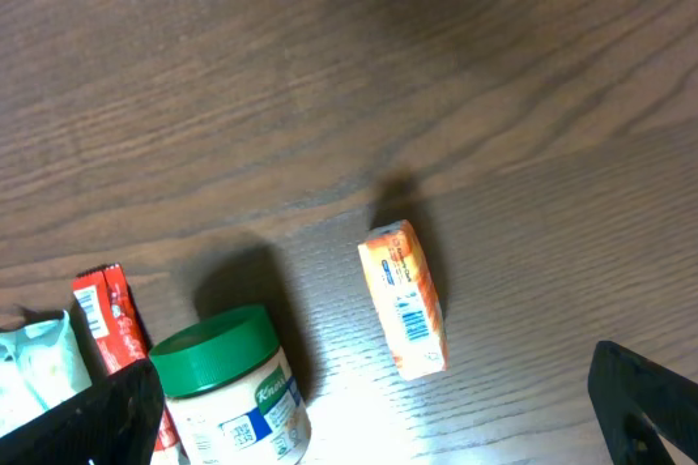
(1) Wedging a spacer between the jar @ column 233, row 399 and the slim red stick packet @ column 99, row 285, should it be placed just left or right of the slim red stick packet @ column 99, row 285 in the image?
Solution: right
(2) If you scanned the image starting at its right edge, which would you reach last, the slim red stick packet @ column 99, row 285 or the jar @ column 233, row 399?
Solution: the slim red stick packet
